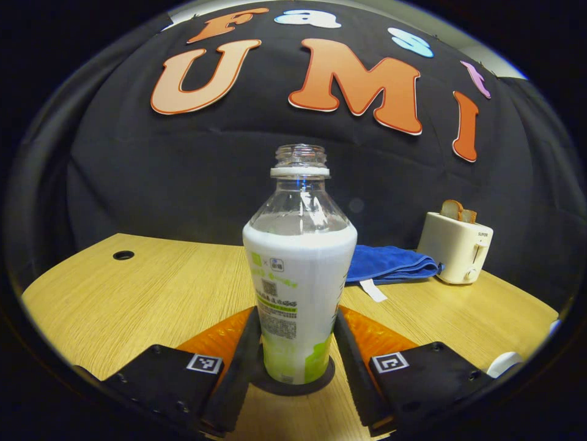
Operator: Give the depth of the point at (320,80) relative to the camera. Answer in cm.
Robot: 34.0
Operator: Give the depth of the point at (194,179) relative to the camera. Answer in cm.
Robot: 40.2
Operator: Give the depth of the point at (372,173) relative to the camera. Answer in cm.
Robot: 42.2
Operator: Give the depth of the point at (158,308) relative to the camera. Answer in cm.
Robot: 19.1
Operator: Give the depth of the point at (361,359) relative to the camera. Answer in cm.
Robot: 6.8
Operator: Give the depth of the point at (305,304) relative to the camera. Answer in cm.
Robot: 8.9
